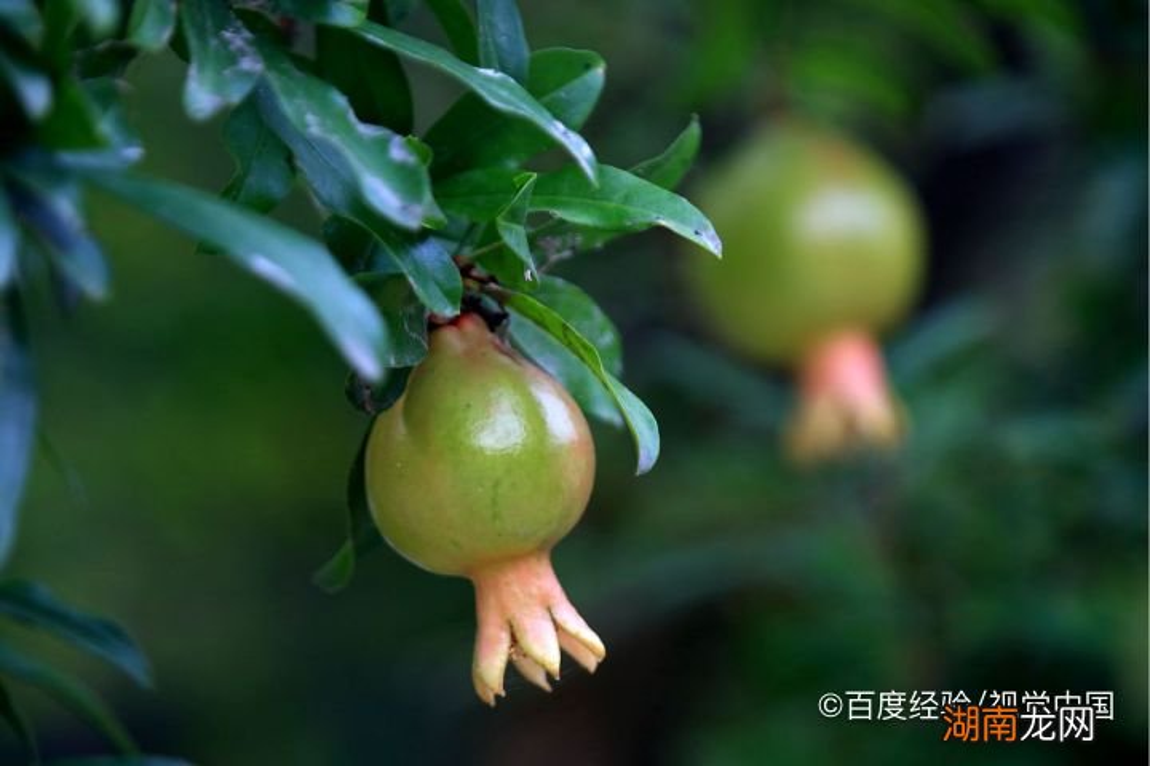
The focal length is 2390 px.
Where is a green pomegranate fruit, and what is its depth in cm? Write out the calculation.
Position in the image: (487, 495)
Endpoints: (446, 326), (542, 687)
Size in pixels = √((542 − 446)² + (687 − 326)²) = 374 px
True size ≈ 7.0 cm
Depth = focal length × true size / size in pixels = 2390 × 7.0 / 374 = 44.7 cm
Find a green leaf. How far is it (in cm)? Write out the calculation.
Position in the image: (267, 259)
Endpoints: (91, 173), (382, 335)
Size in pixels = √((382 − 91)² + (335 − 173)²) = 333 px
True size ≈ 5.0 cm
Depth = focal length × true size / size in pixels = 2390 × 5.0 / 333 = 35.9 cm
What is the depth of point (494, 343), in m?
0.45
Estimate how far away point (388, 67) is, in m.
0.47
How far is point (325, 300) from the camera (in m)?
0.35
